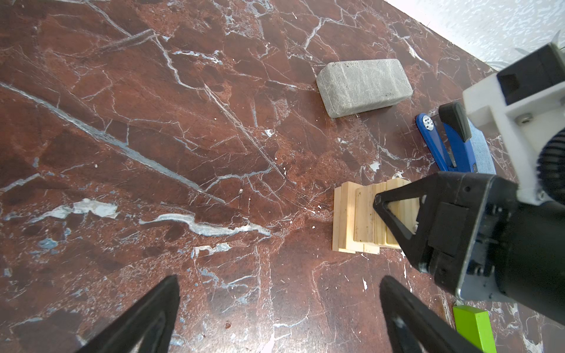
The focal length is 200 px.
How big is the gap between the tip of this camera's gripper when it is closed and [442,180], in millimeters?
127

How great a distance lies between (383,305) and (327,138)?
223 millimetres

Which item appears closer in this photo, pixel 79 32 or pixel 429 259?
pixel 429 259

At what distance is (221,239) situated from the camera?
0.205 meters

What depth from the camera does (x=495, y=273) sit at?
11.4 cm

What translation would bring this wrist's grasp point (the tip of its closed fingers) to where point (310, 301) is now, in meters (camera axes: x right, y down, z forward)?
(0.034, 0.081, 0.129)

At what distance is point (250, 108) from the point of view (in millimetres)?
252

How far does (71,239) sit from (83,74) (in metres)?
0.147

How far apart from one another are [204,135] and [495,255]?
0.821 ft

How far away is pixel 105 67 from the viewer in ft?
0.663

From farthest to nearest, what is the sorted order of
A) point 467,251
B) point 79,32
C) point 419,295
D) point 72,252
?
point 419,295 → point 79,32 → point 72,252 → point 467,251

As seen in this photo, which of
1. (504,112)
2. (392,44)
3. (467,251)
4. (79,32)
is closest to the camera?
(467,251)

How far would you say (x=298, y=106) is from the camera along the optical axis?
0.280m

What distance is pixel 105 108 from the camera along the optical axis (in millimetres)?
194

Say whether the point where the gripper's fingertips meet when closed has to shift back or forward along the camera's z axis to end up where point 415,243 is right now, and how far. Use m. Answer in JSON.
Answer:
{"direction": "forward", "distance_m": 0.051}

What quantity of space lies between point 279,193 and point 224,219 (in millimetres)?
70

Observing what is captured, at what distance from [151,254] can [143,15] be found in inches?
9.82

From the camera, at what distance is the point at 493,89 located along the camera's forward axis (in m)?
0.136

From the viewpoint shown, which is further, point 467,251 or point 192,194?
point 192,194

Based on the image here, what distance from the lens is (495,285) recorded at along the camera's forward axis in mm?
116

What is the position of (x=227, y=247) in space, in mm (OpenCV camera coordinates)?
(-56, 69, 205)

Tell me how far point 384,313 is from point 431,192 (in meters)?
0.092

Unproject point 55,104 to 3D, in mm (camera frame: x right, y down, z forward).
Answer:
(-206, -61, 180)

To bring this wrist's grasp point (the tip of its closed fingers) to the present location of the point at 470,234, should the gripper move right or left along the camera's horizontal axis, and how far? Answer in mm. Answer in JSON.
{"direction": "right", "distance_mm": 105}

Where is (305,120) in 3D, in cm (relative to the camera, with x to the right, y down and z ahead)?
(3.5, -7.2, 27.9)

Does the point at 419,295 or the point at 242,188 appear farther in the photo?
the point at 419,295

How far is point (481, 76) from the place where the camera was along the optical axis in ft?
1.713
